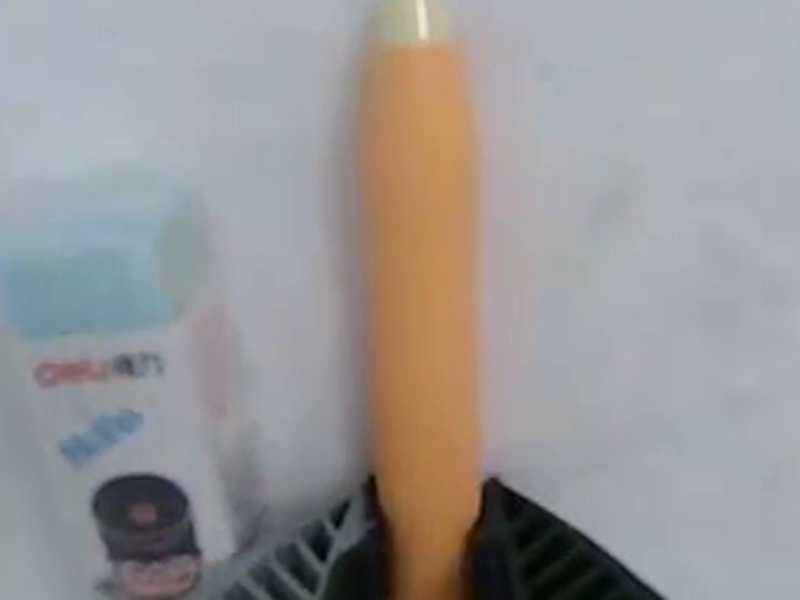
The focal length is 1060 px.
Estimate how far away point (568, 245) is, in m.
0.12
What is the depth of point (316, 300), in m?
0.13
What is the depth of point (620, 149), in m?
0.12
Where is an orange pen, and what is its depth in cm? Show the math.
Location: (420, 151)
Edge pixels: (372, 435), (478, 434)
Span in the image = sqrt((478 - 372)^2 + (435 - 434)^2) = 106 px
Real span: about 1.2 cm
Depth = focal length * real span / span in the image = 1060 * 1.2 / 106 = 12.0 cm
